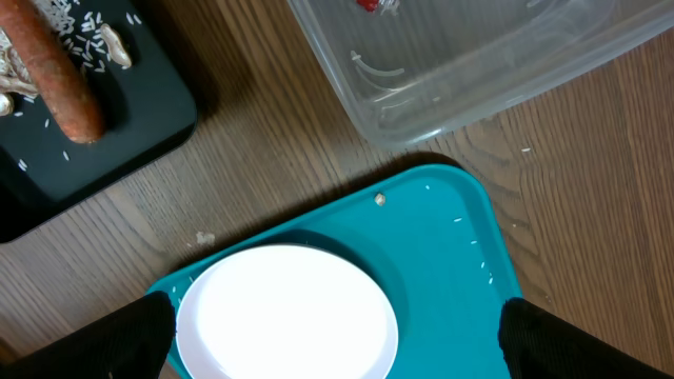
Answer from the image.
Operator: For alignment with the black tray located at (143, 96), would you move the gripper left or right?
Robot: left
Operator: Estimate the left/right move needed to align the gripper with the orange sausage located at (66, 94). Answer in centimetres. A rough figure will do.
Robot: left by 17
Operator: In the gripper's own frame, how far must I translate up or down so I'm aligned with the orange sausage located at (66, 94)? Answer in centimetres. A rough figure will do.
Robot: up by 3
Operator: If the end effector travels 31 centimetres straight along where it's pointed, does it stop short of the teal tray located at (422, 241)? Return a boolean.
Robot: False
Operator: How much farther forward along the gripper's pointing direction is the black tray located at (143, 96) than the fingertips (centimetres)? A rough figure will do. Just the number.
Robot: 17
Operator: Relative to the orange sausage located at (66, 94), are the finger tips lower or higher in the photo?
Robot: Lower
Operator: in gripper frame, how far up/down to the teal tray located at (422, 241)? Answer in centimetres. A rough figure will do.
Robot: down by 9
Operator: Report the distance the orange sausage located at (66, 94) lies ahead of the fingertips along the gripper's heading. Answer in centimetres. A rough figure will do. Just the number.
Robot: 15
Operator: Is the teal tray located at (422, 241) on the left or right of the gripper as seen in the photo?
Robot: right
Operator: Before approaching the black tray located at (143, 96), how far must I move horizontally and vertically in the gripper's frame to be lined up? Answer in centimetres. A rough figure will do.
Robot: left by 14; up by 3
